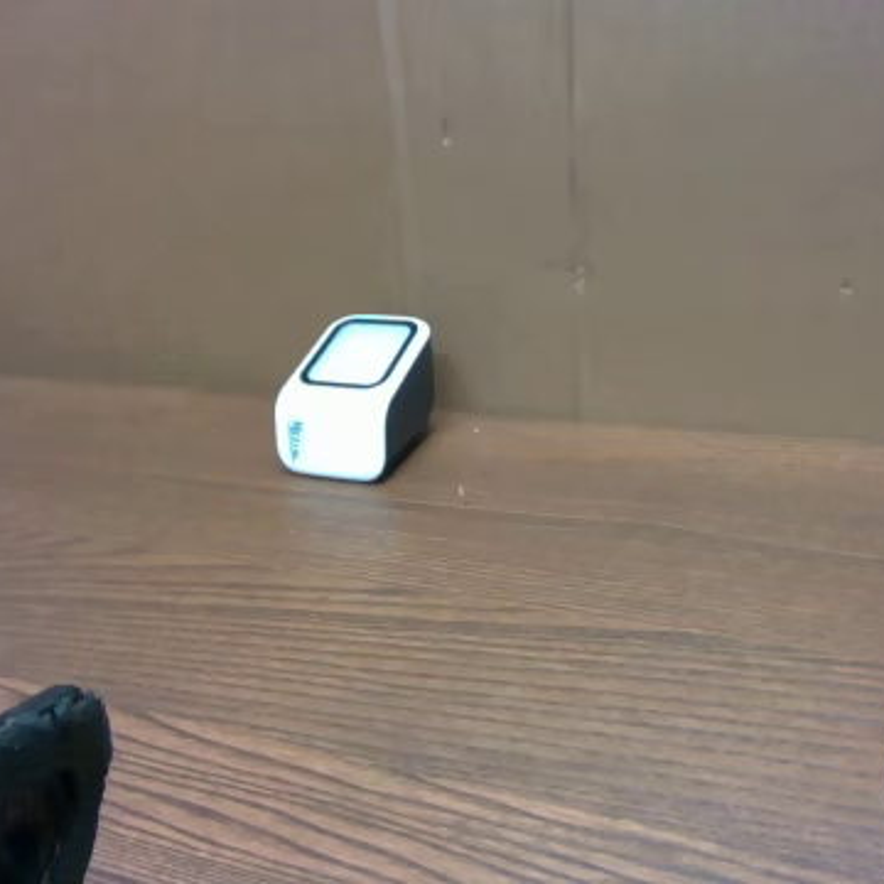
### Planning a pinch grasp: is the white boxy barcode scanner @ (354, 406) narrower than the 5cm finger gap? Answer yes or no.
no

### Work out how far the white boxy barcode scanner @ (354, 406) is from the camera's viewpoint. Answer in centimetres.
55.8

